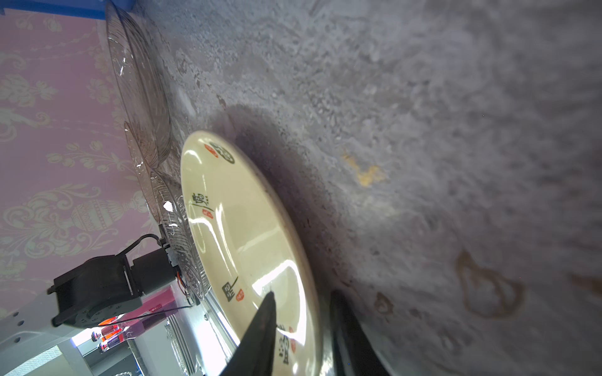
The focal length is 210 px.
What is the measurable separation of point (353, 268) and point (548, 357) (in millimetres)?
51

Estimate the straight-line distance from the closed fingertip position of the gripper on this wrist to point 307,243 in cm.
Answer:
2.5

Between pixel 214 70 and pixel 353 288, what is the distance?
13.0cm

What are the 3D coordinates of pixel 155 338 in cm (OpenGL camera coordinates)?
(-54.6, -54.0, -79.0)

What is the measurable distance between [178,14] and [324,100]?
0.440 feet

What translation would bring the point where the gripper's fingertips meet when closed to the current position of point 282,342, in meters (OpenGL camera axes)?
(-0.012, -0.040, -0.034)

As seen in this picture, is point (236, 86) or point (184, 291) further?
point (184, 291)

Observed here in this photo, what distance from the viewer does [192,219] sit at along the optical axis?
177 mm

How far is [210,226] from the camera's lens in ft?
0.545

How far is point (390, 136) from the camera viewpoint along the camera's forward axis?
6.0 centimetres

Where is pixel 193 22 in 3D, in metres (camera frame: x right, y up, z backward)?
(-0.064, 0.090, -0.126)

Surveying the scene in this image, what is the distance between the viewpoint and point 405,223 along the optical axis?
2.50 inches

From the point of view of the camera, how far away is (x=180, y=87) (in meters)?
0.171

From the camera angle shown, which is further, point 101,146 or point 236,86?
point 101,146

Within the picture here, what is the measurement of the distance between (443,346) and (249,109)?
0.116 metres

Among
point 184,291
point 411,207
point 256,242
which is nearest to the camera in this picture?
point 411,207

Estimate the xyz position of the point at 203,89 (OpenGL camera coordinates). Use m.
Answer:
(-0.065, 0.059, -0.140)

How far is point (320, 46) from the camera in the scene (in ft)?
0.226

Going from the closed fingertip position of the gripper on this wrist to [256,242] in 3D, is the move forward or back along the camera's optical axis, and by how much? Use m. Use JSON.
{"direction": "forward", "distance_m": 0.034}

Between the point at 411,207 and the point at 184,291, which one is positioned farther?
the point at 184,291

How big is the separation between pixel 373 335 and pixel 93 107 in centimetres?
70.9

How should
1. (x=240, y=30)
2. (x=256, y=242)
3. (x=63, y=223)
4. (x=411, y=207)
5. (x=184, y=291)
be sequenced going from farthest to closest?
(x=63, y=223) > (x=184, y=291) > (x=256, y=242) > (x=240, y=30) > (x=411, y=207)

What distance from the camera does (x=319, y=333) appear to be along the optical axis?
83mm

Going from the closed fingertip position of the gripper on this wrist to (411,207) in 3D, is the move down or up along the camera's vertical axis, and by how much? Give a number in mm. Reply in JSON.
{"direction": "up", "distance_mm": 44}

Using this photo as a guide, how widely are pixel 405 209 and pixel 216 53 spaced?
0.121 metres

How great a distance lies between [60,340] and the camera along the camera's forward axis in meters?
0.290

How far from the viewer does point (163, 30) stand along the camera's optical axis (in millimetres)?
165
